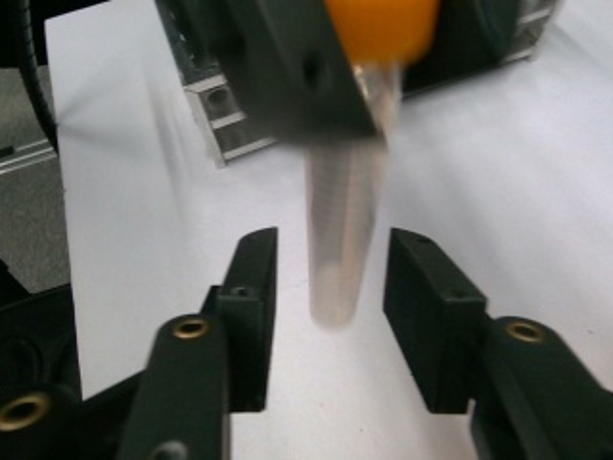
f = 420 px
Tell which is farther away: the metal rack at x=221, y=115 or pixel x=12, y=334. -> The more distant is pixel x=12, y=334.
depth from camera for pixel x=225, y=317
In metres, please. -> Looks like 0.072 metres.
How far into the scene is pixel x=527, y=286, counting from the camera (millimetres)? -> Maybe 228 millimetres.
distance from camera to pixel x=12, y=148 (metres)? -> Estimated at 1.168 metres.
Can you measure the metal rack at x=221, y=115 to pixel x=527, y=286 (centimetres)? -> 19.7 centimetres or so.
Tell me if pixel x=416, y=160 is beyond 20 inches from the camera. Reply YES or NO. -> NO
